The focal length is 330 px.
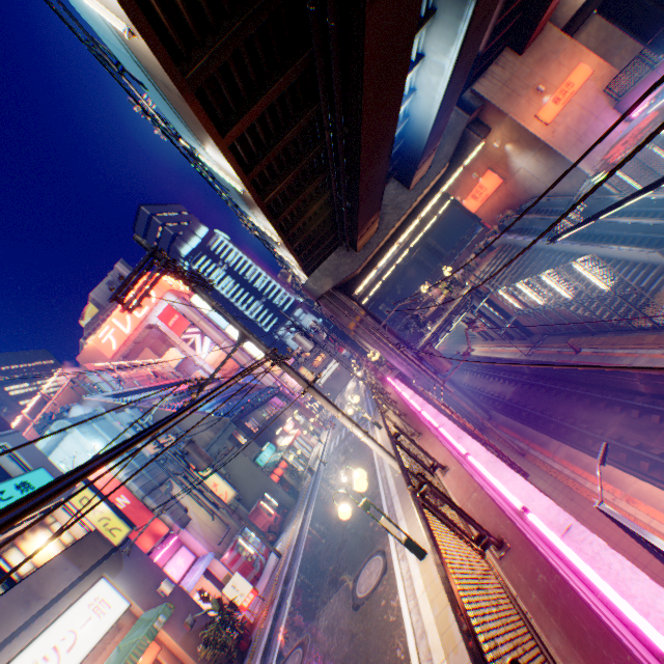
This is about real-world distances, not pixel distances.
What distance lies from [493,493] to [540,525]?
160 cm

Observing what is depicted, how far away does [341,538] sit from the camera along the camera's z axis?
39.2ft

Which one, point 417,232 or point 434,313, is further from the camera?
point 417,232

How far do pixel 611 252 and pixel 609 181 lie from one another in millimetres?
5789

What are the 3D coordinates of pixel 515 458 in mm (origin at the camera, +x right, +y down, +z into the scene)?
(9377, 6455, 17000)

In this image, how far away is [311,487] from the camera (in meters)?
22.2

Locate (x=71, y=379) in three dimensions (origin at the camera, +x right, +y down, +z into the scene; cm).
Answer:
(-2158, 390, 2745)

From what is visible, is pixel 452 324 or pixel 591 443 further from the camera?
pixel 452 324

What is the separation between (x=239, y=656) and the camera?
431 inches

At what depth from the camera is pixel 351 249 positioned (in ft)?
73.8

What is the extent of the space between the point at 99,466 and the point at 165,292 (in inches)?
2004

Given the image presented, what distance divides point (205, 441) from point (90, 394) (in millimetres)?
10168

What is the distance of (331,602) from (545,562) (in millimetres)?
8154

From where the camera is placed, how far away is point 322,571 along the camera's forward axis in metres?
11.4

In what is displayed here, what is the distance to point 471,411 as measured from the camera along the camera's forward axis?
1681 centimetres

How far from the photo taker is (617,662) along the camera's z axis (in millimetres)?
2412

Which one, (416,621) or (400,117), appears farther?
(400,117)

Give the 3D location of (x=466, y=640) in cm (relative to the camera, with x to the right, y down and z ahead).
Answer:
(82, 189, 203)

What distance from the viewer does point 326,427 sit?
38.2 m

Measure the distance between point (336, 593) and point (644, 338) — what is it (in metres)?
17.0

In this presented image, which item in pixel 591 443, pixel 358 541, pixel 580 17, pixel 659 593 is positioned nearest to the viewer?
pixel 659 593

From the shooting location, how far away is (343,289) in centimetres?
2384

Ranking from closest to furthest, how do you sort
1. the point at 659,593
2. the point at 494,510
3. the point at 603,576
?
1. the point at 659,593
2. the point at 603,576
3. the point at 494,510
